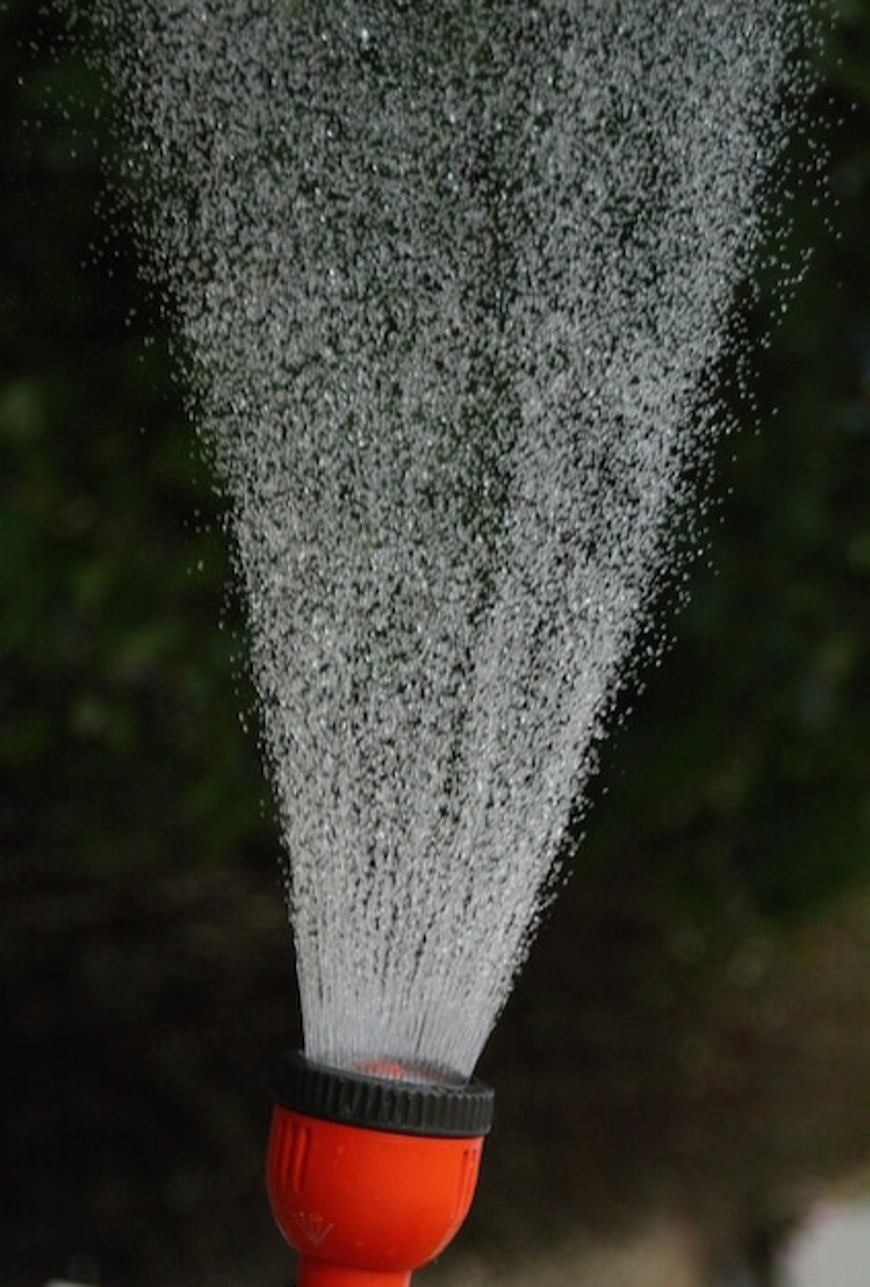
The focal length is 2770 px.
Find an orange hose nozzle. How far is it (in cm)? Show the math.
Location: (371, 1170)
Edge pixels: (297, 1285), (428, 1084)
Size in the image = √((428 - 297)² + (1285 - 1084)²) = 240 px
Actual size ≈ 6.2 cm
Depth = focal length · actual size / size in the image = 2770 · 6.2 / 240 = 71.6 cm
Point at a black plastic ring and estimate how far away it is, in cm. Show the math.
Location: (383, 1100)
Edge pixels: (276, 1084), (490, 1117)
Size in the image = √((490 - 276)² + (1117 - 1084)²) = 217 px
Actual size ≈ 5.5 cm
Depth = focal length · actual size / size in the image = 2770 · 5.5 / 217 = 70.2 cm
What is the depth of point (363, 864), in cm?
78.3
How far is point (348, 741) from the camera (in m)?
0.82
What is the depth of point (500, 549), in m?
0.93
